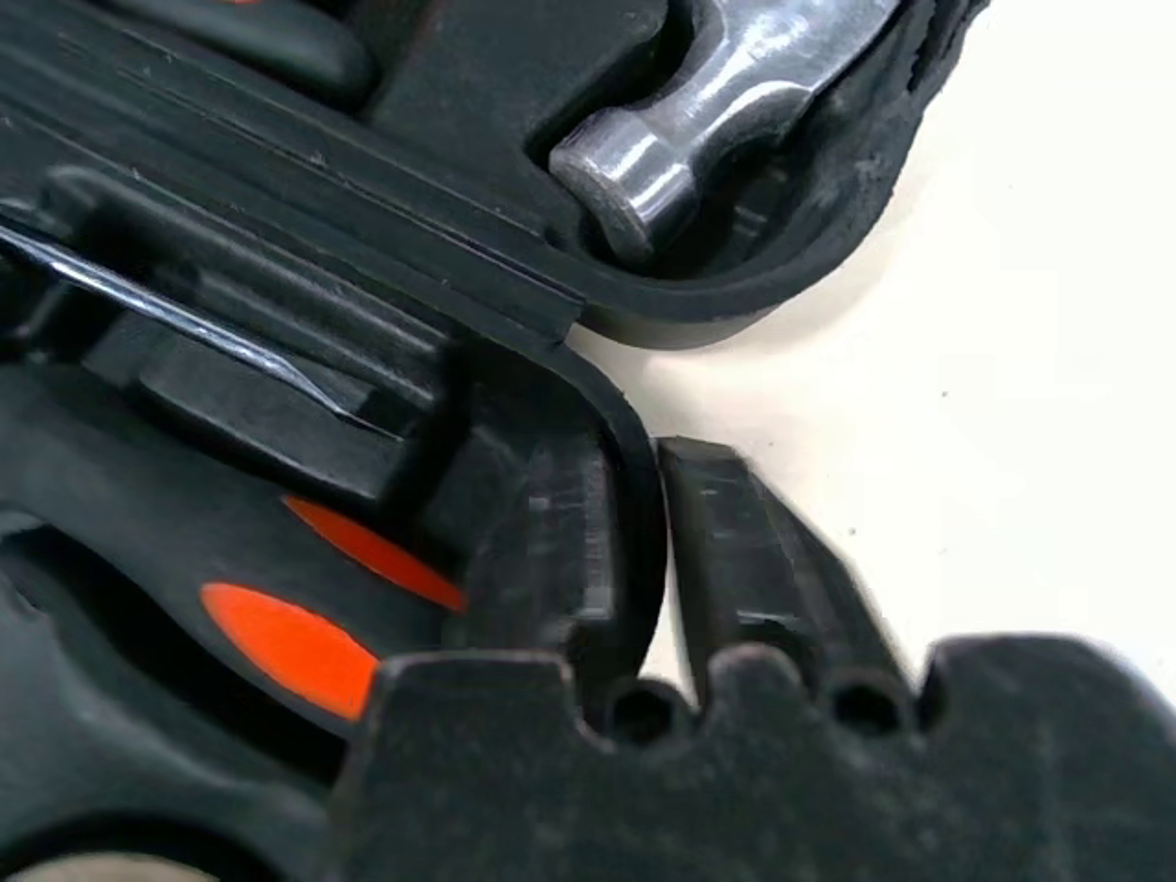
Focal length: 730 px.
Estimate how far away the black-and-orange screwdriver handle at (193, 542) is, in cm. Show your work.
Physical size ≈ 2.1 cm
Endpoints: (155, 601), (241, 473)
Size in pixels = √((241 - 155)² + (601 - 473)²) = 154 px
Depth = focal length · physical size / size in pixels = 730 · 2.1 / 154 = 10.0 cm
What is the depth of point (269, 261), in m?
0.11
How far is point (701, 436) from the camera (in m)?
0.12
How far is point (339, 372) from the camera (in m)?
0.11
